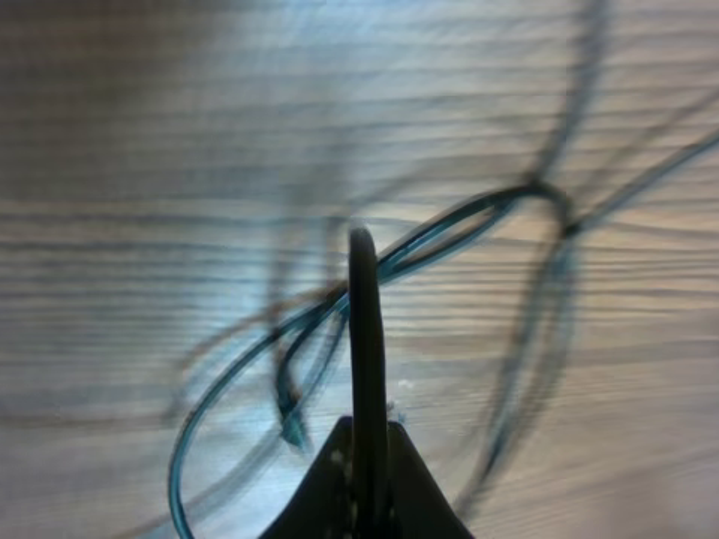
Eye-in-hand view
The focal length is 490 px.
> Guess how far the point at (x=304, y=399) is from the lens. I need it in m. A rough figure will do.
Roughly 0.20 m from the viewpoint.
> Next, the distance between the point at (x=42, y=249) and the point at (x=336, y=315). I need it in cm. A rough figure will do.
That's roughly 10 cm.
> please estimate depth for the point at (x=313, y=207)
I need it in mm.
Approximately 159 mm.
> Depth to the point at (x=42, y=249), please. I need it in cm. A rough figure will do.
The point at (x=42, y=249) sits about 15 cm away.
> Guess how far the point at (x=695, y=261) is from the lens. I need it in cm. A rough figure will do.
Around 21 cm.
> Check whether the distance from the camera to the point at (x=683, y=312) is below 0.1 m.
no
